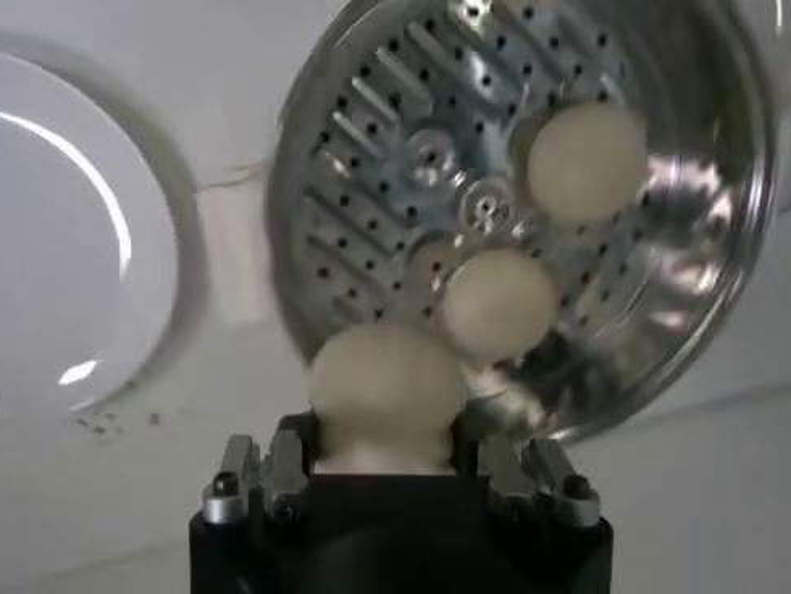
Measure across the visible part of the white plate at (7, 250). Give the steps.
True size ~ 32.1 cm
Edge pixels: (7, 55), (7, 415)
Apparent size = 415 - 55 = 360 px
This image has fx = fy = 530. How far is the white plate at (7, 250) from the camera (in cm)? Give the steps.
Distance = focal length * true size / apparent size = 530 * 32.1 / 360 = 47.3 cm
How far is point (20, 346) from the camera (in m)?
0.486
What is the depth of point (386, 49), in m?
0.321
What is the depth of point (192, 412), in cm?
53.2
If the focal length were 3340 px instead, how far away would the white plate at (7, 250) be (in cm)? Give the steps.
Distance = focal length * true size / apparent size = 3340 * 32.1 / 360 = 297.8 cm
